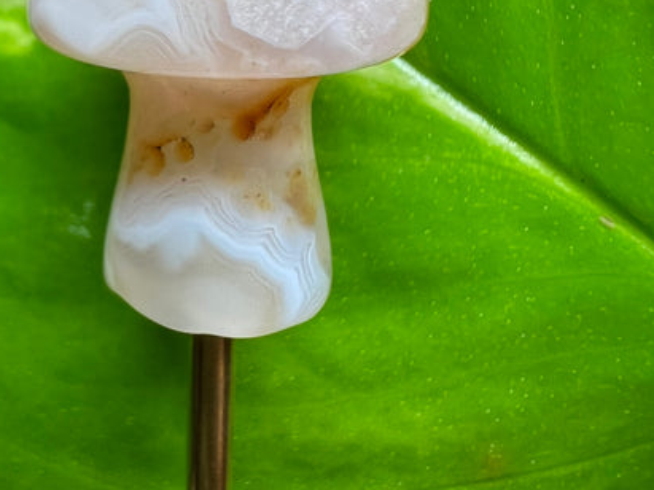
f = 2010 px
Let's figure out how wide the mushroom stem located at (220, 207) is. 0.9 cm
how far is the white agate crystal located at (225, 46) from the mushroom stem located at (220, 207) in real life 1.0 cm
